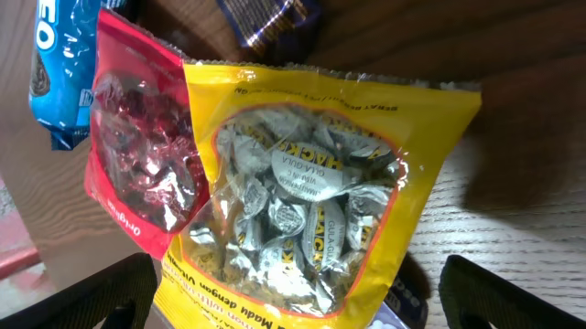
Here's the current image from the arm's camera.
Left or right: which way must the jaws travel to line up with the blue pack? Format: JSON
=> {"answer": "left"}
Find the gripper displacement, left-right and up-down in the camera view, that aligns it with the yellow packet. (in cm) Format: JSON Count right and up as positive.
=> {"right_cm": 1, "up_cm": 3}
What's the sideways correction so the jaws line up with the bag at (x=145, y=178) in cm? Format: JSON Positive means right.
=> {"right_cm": -8}
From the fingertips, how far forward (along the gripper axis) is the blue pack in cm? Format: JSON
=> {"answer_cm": 11}
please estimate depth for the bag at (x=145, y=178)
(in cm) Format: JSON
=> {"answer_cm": 16}
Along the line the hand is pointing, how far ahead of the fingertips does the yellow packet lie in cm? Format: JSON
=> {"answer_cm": 2}
